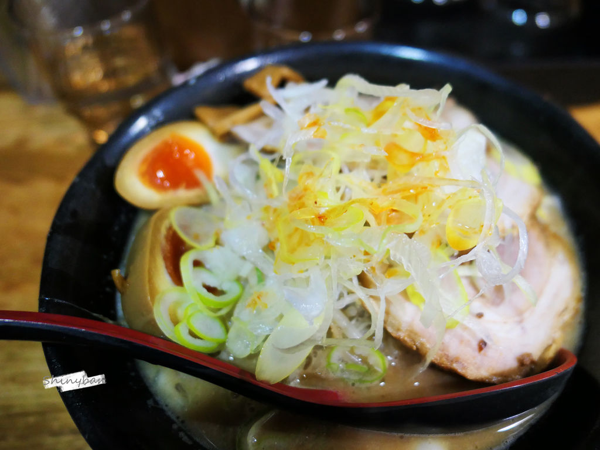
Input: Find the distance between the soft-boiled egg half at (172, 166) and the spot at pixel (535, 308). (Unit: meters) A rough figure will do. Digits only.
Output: 0.15
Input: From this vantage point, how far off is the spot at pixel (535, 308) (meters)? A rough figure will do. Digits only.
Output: 0.21
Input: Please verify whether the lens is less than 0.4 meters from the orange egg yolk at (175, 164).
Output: yes
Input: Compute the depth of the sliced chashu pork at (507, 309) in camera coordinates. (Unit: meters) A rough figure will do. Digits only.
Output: 0.21
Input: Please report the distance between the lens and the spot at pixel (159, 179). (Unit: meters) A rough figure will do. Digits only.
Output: 0.23
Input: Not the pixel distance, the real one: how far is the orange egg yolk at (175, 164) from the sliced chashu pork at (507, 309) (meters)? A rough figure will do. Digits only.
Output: 0.14
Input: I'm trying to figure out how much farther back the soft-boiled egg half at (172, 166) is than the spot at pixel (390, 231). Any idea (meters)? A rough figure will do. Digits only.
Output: 0.05
